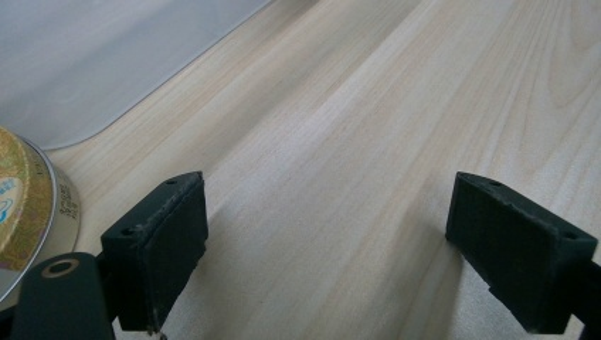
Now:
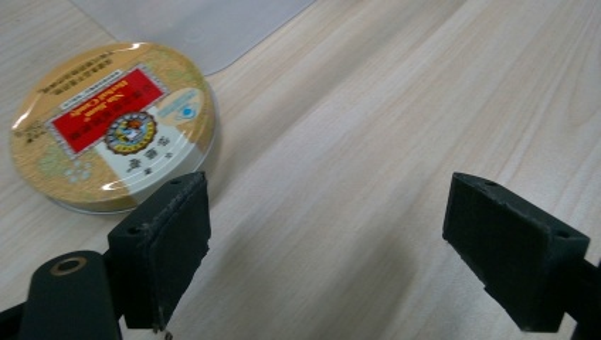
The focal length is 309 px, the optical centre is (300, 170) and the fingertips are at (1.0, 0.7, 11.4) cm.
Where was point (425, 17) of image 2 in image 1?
[355, 44]
